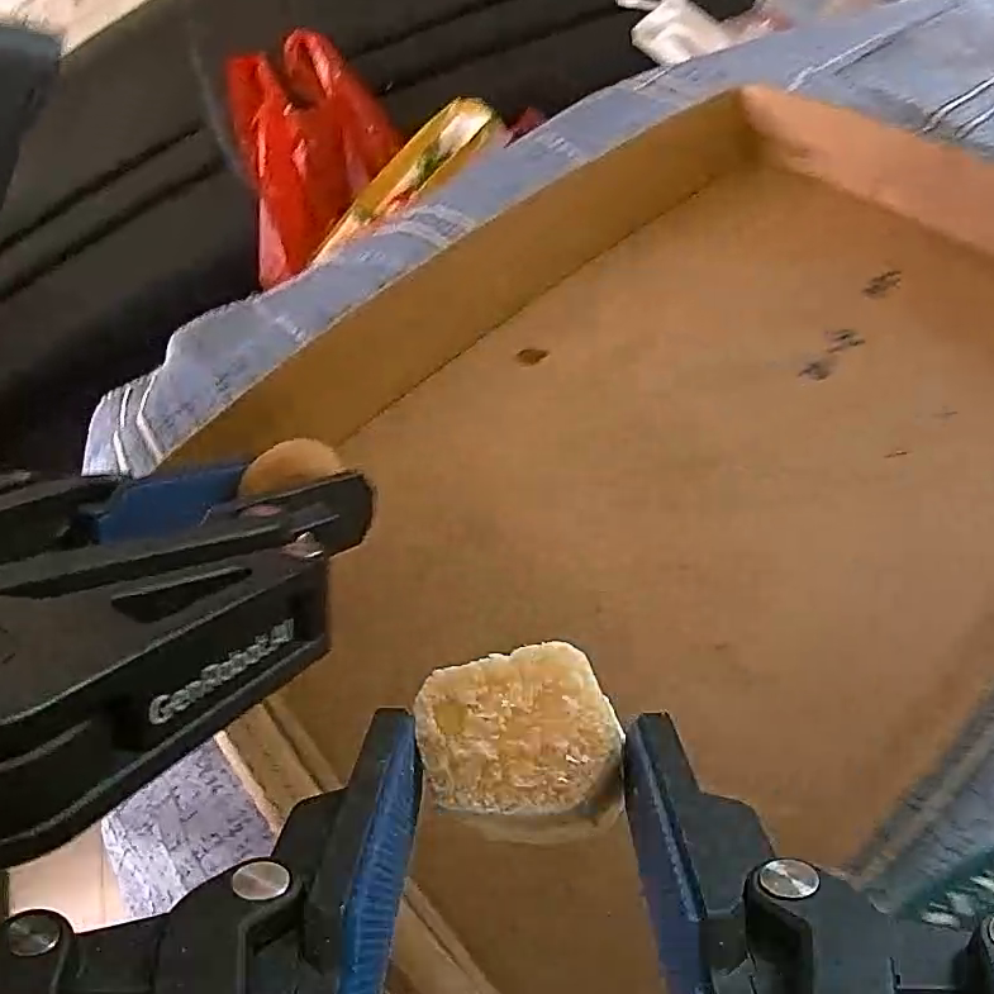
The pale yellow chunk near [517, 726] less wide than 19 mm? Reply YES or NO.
NO
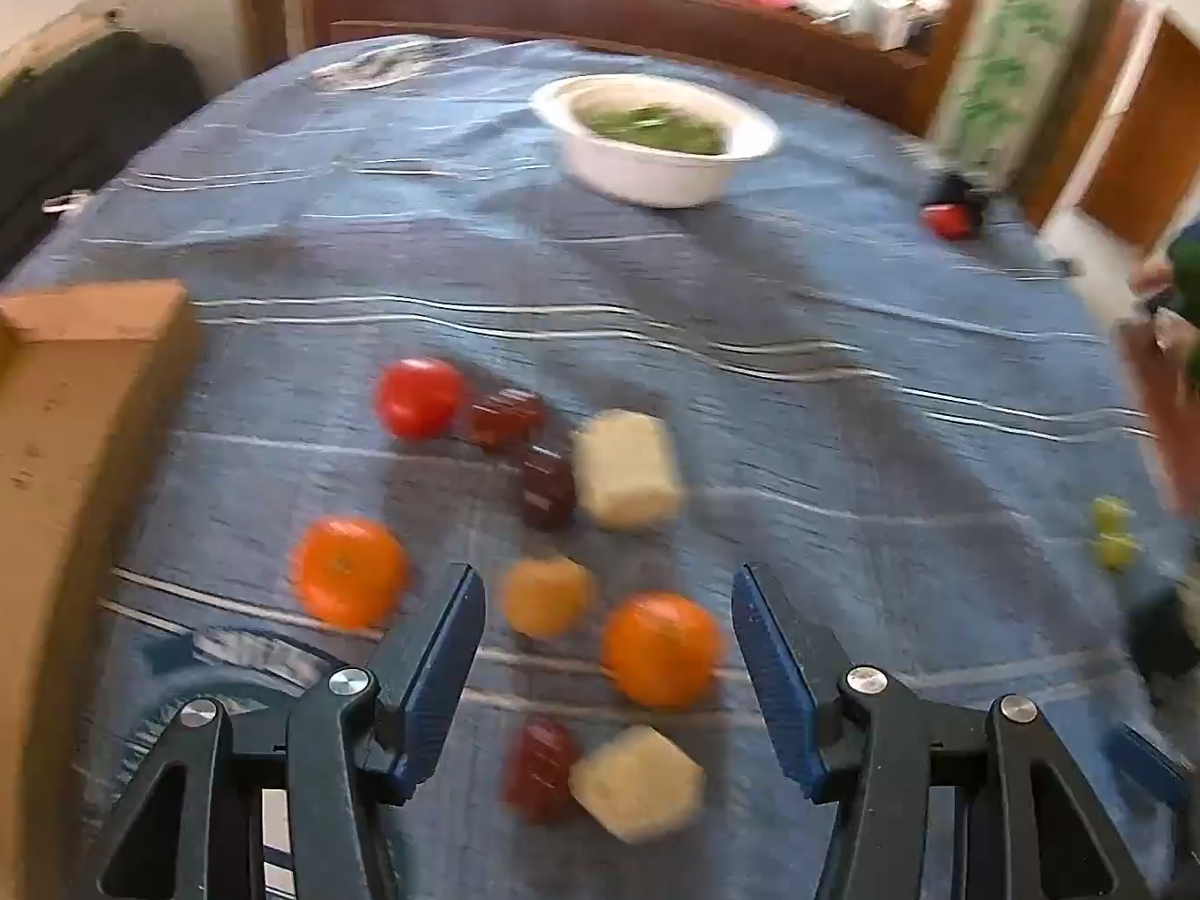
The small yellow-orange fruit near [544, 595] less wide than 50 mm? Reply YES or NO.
YES
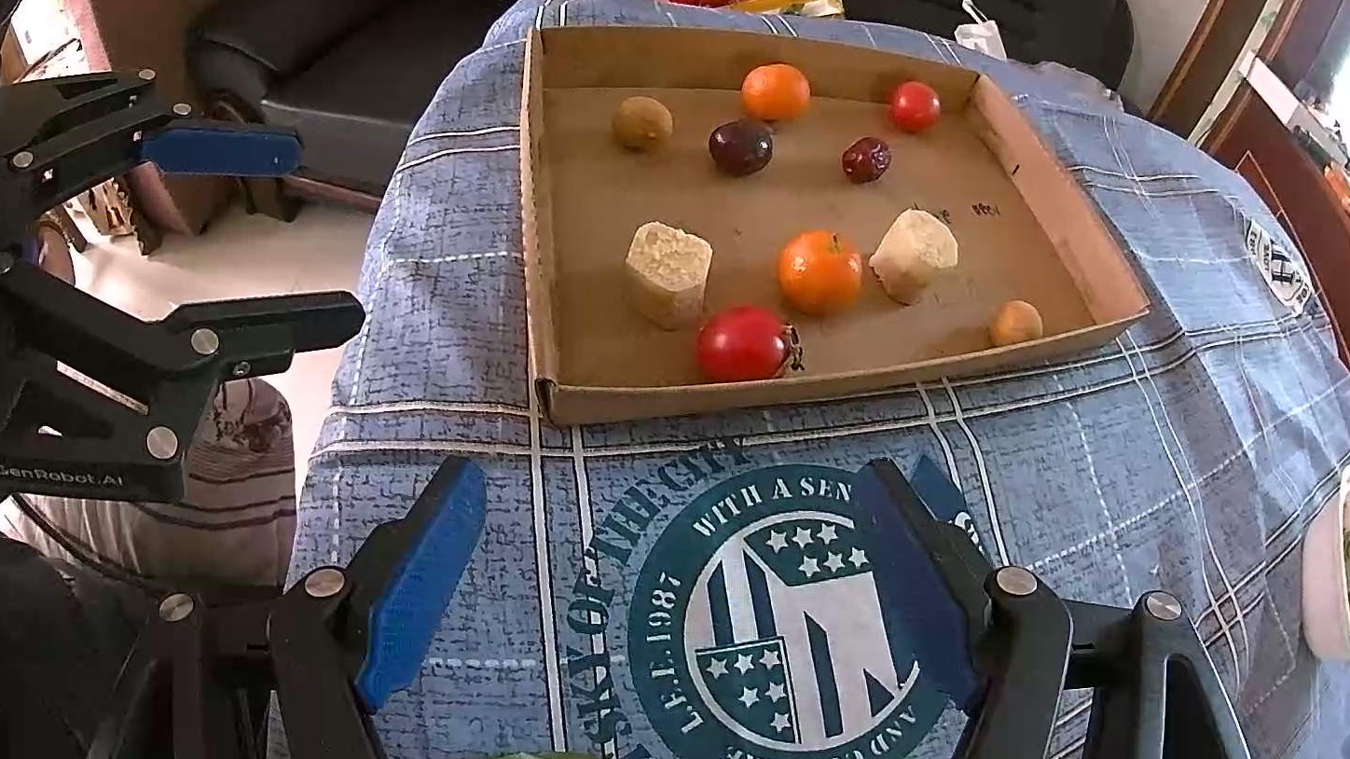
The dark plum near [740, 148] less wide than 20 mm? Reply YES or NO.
NO
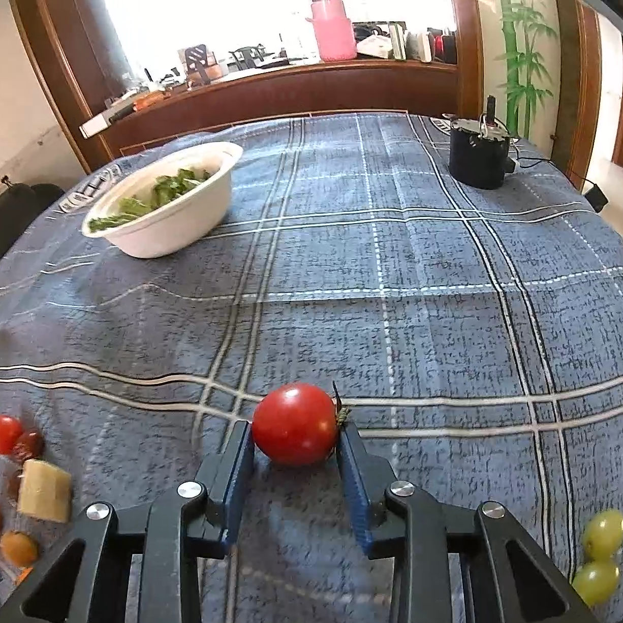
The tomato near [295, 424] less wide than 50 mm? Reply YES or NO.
YES
